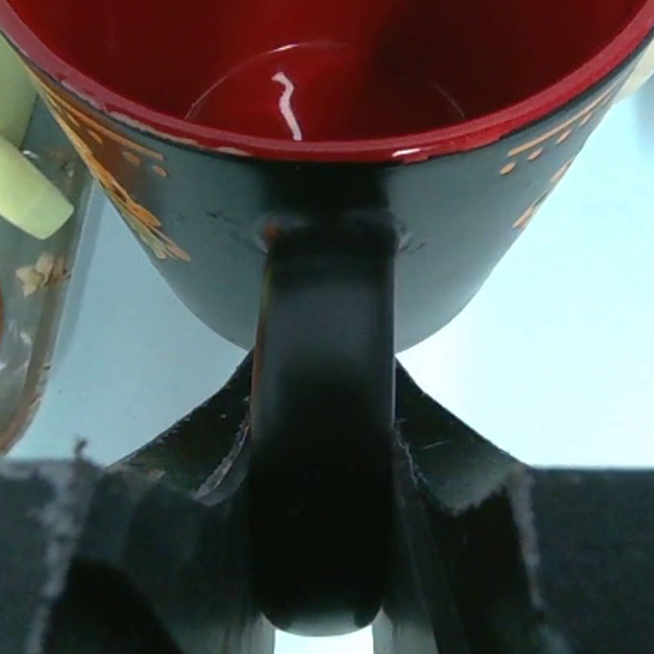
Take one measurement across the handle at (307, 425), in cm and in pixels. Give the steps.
Real span ≈ 1.8 cm
Edges: (251, 425), (393, 426)
Apparent span = √((393 − 251)² + (426 − 425)²) = 142 px
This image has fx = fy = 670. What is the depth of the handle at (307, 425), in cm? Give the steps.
Depth = focal length × real span / apparent span = 670 × 1.8 / 142 = 8.5 cm
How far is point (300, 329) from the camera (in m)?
0.085
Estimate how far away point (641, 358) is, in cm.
26.8
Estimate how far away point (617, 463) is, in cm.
26.4
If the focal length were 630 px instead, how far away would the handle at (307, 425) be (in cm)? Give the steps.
Depth = focal length × real span / apparent span = 630 × 1.8 / 142 = 8.0 cm
